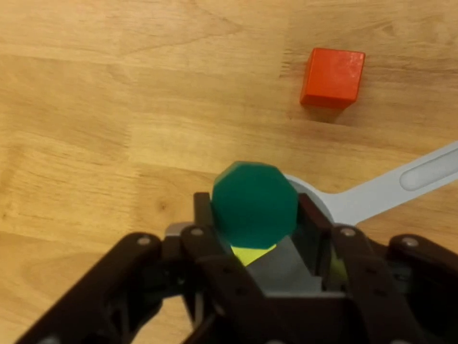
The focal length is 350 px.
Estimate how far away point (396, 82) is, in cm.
25.0
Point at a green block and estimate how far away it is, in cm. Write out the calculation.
Location: (253, 191)
Endpoints: (211, 202), (297, 208)
Span in the image = √((297 - 211)² + (208 - 202)²) = 86 px
Physical span ≈ 3.7 cm
Distance from the camera = focal length × physical span / span in the image = 350 × 3.7 / 86 = 15.1 cm
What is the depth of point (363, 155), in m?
0.25
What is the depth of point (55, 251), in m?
0.30
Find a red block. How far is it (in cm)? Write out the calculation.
Location: (332, 75)
Endpoints: (327, 106), (337, 50)
Span in the image = √((337 - 327)² + (106 - 50)²) = 57 px
Physical span ≈ 3.7 cm
Distance from the camera = focal length × physical span / span in the image = 350 × 3.7 / 57 = 22.7 cm
